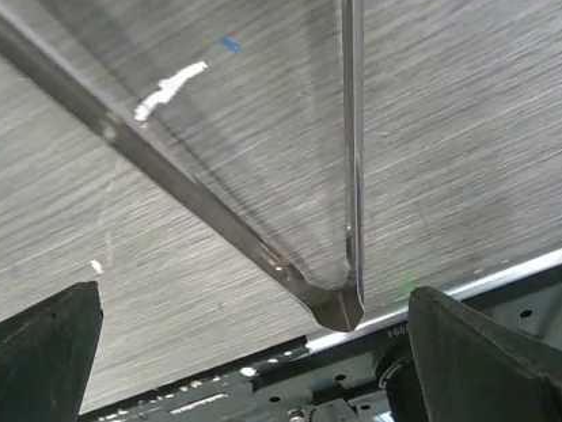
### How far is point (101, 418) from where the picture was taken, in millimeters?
312 millimeters

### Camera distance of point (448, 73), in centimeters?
18.4 centimeters

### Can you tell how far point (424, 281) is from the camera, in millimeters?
257 millimeters

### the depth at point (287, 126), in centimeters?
19.1 centimeters

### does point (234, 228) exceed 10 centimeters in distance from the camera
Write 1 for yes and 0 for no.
1

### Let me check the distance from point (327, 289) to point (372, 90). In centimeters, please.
10.4 centimeters

